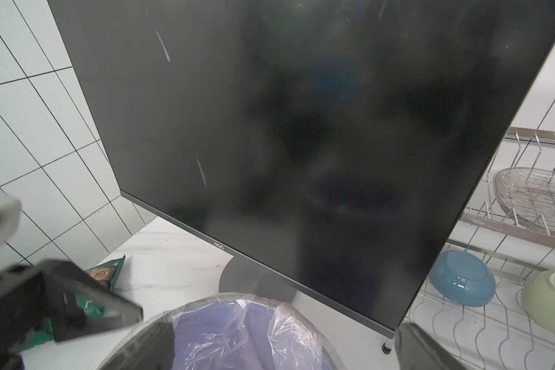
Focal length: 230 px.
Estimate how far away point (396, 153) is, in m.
0.20
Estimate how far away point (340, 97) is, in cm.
20.6
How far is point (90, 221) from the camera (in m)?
0.67
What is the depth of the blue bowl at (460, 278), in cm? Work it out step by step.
True size ≈ 10.2 cm
Edges: (452, 301), (476, 256)
Apparent size = √((476 - 452)² + (301 - 256)²) = 51 px
Distance from the camera = focal length · true size / apparent size = 230 · 10.2 / 51 = 46.0 cm
